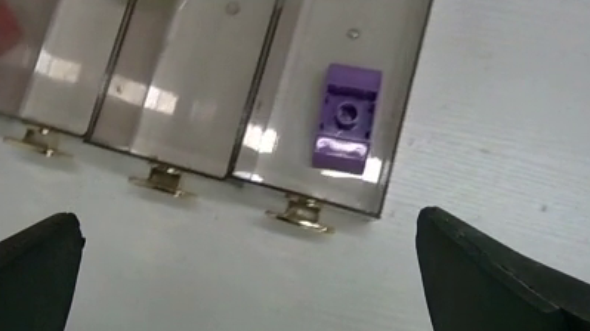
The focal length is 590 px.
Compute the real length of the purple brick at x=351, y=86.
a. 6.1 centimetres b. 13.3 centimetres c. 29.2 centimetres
a.
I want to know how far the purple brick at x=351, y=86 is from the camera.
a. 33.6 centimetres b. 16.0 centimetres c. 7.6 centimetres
a.
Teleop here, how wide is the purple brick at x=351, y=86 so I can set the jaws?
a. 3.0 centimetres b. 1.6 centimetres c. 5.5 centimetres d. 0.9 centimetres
a.
